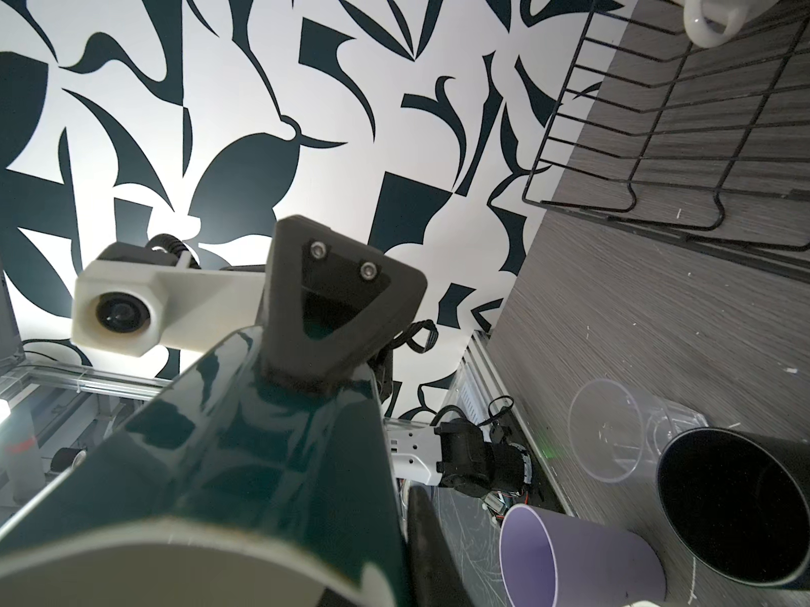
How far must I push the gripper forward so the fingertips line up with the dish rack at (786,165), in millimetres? 239 mm from the fingertips.
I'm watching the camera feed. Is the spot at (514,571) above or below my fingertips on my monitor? In the image, the spot at (514,571) is below the fingertips.
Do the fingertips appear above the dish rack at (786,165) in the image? No.
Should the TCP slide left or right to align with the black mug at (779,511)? Right for the black mug at (779,511).
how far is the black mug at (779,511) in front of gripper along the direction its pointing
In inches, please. 3.8 in or so.
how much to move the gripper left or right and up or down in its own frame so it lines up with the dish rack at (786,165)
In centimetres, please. To center the dish rack at (786,165) on the tool axis, the gripper moves 31.2 cm to the right and 6.0 cm up.
